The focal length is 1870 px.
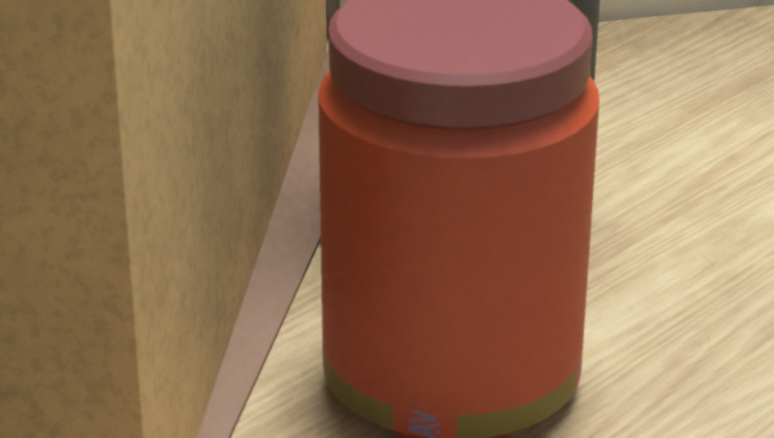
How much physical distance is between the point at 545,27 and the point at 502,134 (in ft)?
0.111

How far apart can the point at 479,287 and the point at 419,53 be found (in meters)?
0.062

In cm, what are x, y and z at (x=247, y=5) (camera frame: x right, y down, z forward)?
(-4.0, -6.2, 54.1)

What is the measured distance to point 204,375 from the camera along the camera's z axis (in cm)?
50.9

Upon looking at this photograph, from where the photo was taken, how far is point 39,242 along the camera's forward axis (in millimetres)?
414

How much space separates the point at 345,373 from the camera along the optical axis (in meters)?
0.504

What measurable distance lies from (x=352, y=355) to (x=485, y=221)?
0.060 meters

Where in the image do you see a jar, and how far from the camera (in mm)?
(455, 212), 462 mm

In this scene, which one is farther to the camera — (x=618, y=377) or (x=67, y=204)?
(x=618, y=377)

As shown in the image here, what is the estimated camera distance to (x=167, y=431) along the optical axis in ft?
1.525

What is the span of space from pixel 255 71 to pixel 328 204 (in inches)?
3.41

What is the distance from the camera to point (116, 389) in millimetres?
432

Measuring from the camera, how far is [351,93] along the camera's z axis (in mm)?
465

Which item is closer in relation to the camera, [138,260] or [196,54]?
[138,260]

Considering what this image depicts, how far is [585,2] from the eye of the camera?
558mm

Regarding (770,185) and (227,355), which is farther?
(770,185)

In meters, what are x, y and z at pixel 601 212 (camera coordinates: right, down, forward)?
(0.070, -0.002, 0.615)

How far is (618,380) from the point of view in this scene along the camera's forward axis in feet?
1.741
